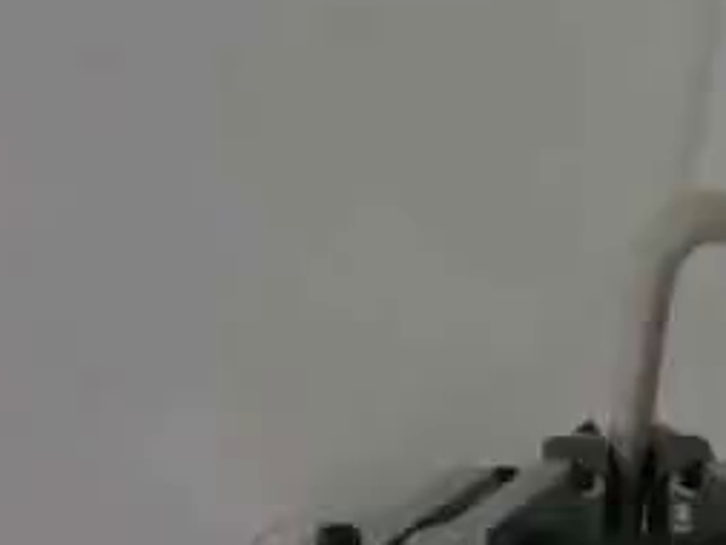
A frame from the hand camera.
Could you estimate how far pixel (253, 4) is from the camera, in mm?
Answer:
Roughly 501mm.
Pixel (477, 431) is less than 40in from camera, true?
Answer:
Yes
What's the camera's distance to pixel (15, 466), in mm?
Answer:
Close to 609mm.
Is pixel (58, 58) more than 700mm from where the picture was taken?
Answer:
No
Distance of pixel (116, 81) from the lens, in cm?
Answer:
Looks like 52.6cm.
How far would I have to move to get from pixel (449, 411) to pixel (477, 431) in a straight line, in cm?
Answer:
Approximately 2.1cm.
